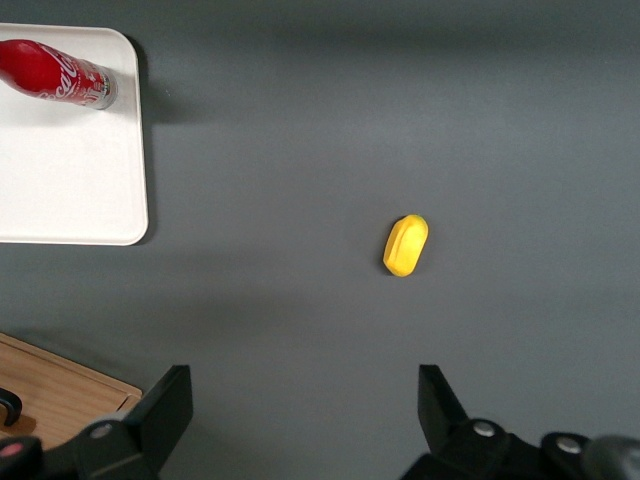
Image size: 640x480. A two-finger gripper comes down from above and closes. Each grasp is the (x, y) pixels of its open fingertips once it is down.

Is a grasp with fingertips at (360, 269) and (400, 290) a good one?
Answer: No

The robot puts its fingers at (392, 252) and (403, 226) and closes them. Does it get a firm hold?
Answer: No

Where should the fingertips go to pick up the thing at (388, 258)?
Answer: [[376, 231], [429, 249]]

